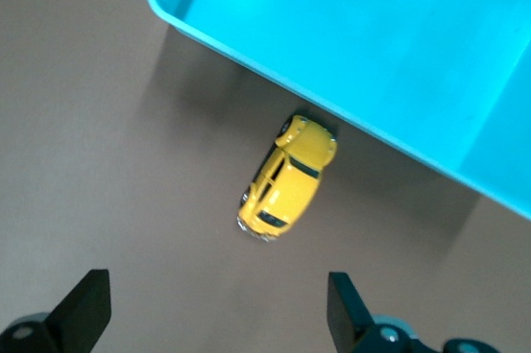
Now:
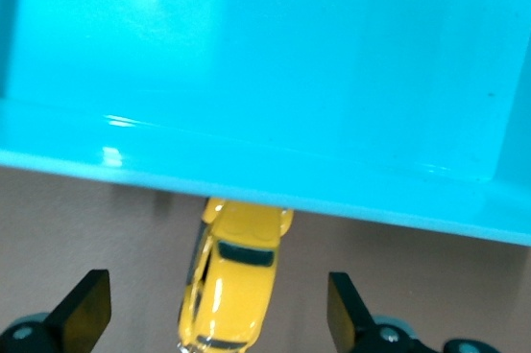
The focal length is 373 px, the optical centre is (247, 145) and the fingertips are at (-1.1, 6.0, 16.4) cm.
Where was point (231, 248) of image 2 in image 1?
[296, 162]
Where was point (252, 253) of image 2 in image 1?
[307, 168]
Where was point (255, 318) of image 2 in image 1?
[299, 210]
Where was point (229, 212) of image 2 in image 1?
[299, 140]
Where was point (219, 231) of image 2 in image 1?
[290, 150]
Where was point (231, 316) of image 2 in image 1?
[286, 202]
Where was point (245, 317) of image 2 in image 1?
[295, 205]
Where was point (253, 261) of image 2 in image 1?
[308, 173]
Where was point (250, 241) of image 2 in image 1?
[307, 161]
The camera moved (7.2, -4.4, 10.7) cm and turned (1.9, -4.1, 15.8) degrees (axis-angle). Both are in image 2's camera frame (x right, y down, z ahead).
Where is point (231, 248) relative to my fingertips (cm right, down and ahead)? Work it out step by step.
Same point in image 1: (296, 162)
Lens distortion: small
With the camera's turn undone = (296, 162) rotated by (-1.9, 4.1, -15.8) degrees = (328, 157)
Parallax in x = 328 - 231 = 97 px
Pixels from centre = 328 - 247 = 81 px
Depth = (focal length · move right - pixels from centre · move ahead) / parallax = (373 · 7.2 - 81 · 10.7) / 97 = (2685.6 - 866.7) / 97 = 1818.9 / 97 = 18.8 cm
Right of the camera = (x - centre x) · depth / focal length = (231 - 247) · 18.8 / 373 = -0.8 cm
Down from the camera = (y - centre y) · depth / focal length = (248 - 145) · 18.8 / 373 = 5.2 cm
Offset = (right, down, depth) - fingertips = (-0.8, 5.2, 18.8) - (-1.1, 6.0, 16.4) = (0.3, -0.8, 2.4) cm
Between the fingers? no
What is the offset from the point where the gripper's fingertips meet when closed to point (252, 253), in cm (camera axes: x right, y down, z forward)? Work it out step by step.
Same point in image 1: (307, 168)
Lens distortion: small
With the camera's turn undone = (307, 168) rotated by (-1.9, 4.1, -15.8) degrees = (340, 160)
Parallax in y = 160 - 253 = -93 px
Pixels from centre = 160 - 145 = 15 px
Depth = (focal length · move down - pixels from centre · move ahead) / parallax = (373 · (-4.4) - 15 · 10.7) / (-93) = (-1641.2 - 160.5) / (-93) = -1801.7 / (-93) = 19.4 cm
Right of the camera = (x - centre x) · depth / focal length = (252 - 247) · 19.4 / 373 = 0.3 cm
Down from the camera = (y - centre y) · depth / focal length = (253 - 145) · 19.4 / 373 = 5.6 cm
Offset = (right, down, depth) - fingertips = (0.3, 5.6, 19.4) - (-1.1, 6.0, 16.4) = (1.4, -0.4, 3.0) cm
Between the fingers? no
